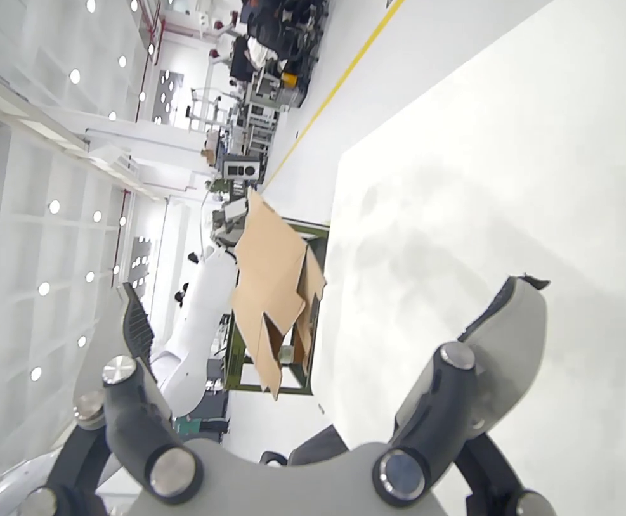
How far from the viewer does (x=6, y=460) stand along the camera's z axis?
381.9 cm

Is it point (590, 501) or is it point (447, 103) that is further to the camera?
point (447, 103)

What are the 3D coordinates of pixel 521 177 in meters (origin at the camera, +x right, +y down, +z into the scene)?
(0.197, -0.077, 0.281)

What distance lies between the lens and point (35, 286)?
14.589 feet

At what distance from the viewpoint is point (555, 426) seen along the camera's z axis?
220 millimetres

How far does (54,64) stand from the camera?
4205mm

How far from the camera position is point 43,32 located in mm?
3854

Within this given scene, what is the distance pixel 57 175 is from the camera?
4794 millimetres

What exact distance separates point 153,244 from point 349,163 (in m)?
6.815

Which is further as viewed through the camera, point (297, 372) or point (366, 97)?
point (366, 97)

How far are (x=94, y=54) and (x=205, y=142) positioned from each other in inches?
107.63

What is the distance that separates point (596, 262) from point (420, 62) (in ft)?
5.785

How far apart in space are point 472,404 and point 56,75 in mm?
6476

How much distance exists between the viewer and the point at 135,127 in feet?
15.374

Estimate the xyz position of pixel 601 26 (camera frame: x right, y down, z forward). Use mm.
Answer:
(231, -185, 219)

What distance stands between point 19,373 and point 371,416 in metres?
6.088

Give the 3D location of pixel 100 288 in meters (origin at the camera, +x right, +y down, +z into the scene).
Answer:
(-4.452, 0.623, 6.001)

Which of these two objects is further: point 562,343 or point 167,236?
point 167,236

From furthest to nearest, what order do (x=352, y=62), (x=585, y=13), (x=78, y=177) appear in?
(x=78, y=177)
(x=352, y=62)
(x=585, y=13)

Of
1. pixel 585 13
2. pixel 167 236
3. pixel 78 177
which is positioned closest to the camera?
pixel 585 13

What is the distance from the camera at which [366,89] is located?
84.53 inches

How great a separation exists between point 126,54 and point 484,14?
22.484 ft

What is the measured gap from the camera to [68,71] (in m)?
4.433
